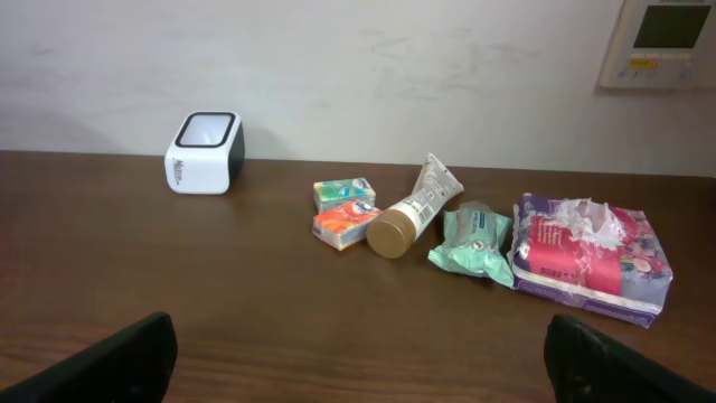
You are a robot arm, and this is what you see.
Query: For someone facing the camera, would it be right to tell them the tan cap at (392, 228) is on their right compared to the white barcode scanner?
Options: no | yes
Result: no
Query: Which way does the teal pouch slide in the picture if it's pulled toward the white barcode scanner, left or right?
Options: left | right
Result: left
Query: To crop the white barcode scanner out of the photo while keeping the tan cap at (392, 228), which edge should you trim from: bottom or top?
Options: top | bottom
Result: top
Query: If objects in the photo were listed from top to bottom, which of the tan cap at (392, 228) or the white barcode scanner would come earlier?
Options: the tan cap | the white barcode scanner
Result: the white barcode scanner
